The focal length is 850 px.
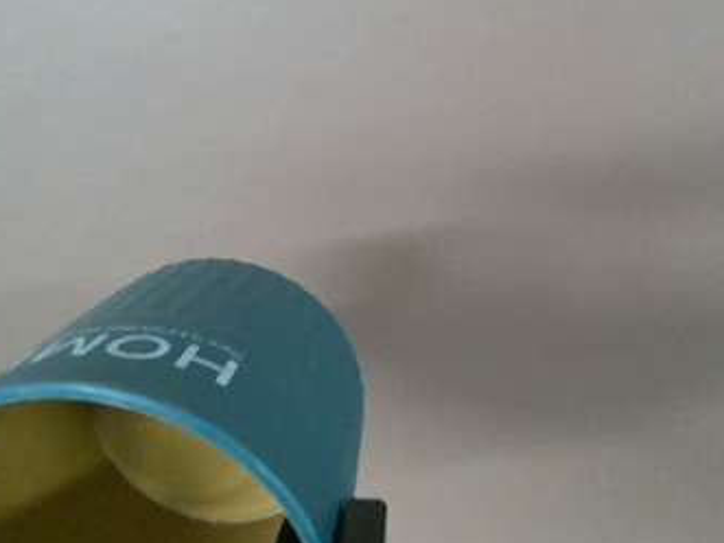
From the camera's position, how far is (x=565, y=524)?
0.38 m

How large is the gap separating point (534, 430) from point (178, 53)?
215 mm

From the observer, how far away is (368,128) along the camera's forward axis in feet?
1.09

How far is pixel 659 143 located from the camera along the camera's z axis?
1.072ft

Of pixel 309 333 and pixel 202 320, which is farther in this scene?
pixel 309 333

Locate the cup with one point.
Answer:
[184,428]

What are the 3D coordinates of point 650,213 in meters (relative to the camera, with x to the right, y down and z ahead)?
(0.116, -0.023, 0.335)

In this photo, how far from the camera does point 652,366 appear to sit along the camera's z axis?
0.35 metres

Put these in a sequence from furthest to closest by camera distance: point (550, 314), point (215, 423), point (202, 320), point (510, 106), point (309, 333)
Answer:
point (550, 314)
point (510, 106)
point (309, 333)
point (202, 320)
point (215, 423)

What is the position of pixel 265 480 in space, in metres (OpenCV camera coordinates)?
(-0.015, 0.032, 0.132)

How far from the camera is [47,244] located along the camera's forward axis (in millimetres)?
357

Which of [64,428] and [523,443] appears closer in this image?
[64,428]

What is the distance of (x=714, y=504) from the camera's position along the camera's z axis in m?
0.37

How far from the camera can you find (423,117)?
1.085ft

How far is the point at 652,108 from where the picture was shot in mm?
323

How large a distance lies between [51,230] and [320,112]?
0.12 meters

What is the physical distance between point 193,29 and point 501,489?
233mm

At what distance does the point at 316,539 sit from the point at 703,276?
25.5cm
